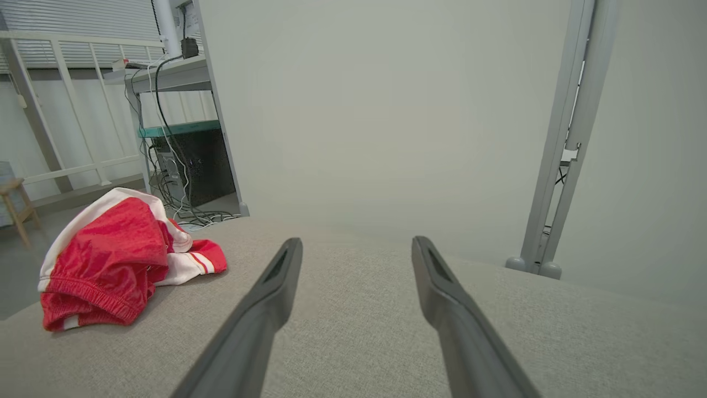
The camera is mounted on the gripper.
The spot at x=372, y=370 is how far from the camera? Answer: 23.7 cm.
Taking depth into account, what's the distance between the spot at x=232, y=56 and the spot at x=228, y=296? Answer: 82.4 cm.
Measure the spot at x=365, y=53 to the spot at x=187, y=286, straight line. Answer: 61.0 cm.
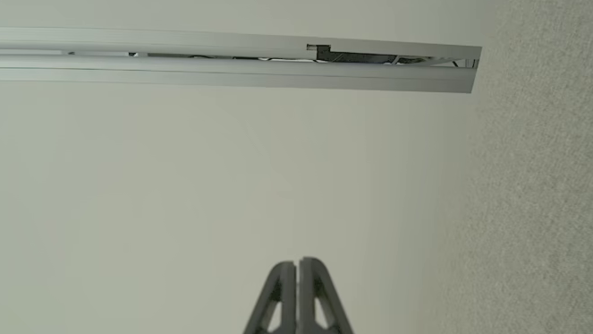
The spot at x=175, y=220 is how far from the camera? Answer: 65.8 cm.
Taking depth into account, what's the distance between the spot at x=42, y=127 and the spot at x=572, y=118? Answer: 61.2 cm.
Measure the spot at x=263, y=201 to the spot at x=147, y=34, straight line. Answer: 26.1 cm.
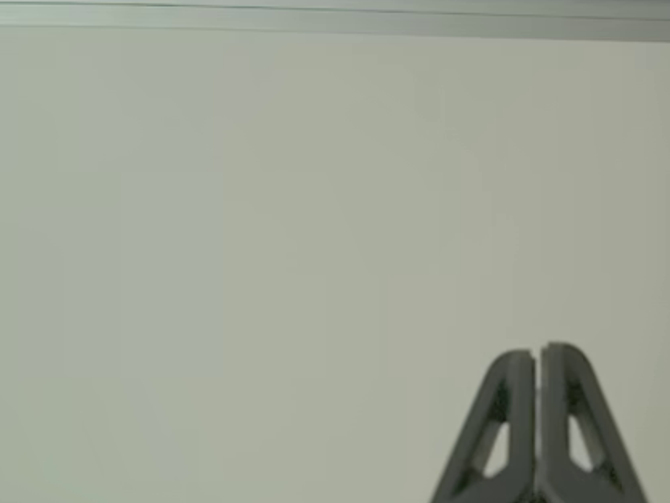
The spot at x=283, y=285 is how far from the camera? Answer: 71.3 cm.
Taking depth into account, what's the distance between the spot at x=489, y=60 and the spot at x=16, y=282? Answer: 45.4 cm.
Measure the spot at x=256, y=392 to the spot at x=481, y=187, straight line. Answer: 30.1 cm.
